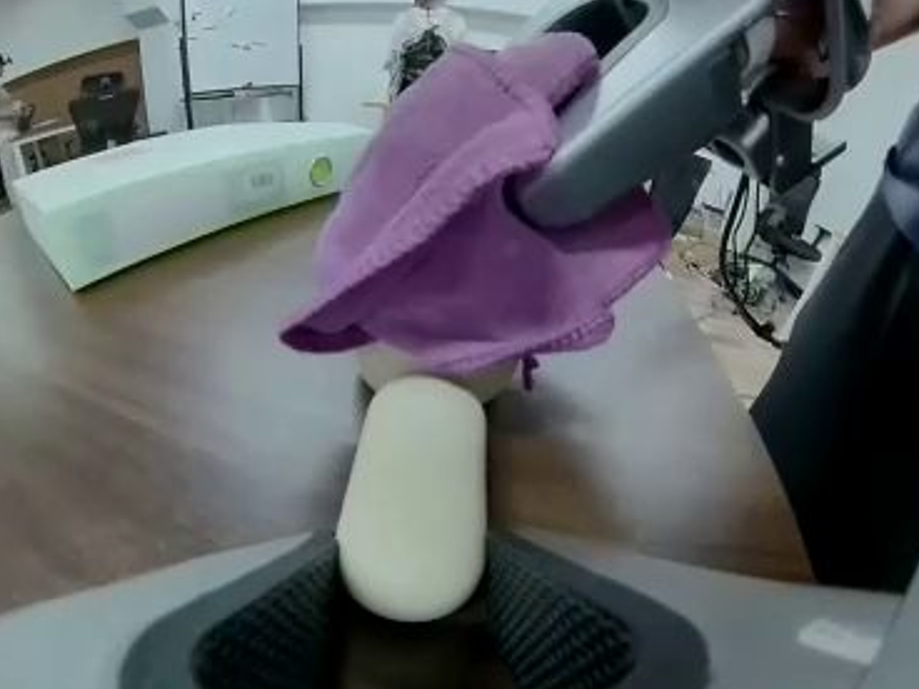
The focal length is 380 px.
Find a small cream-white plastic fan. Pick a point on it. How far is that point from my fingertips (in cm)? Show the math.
Where the fingertips would meet: pixel (431, 525), depth ≈ 11.0 cm
Small cream-white plastic fan: pixel (418, 498), depth ≈ 9.7 cm
Forward = object depth - fingertip depth = 9.7 - 11.0 = -1.3 cm
Right of the fingertips ≈ -0.4 cm
Down from the fingertips ≈ -1.4 cm
Distance = √(forward² + right² + down²) = √((-1.3)² + (-0.4)² + (-1.4)²) = 2.0 cm
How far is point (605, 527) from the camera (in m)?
0.117
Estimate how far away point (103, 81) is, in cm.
178.7
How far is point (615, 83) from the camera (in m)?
0.081
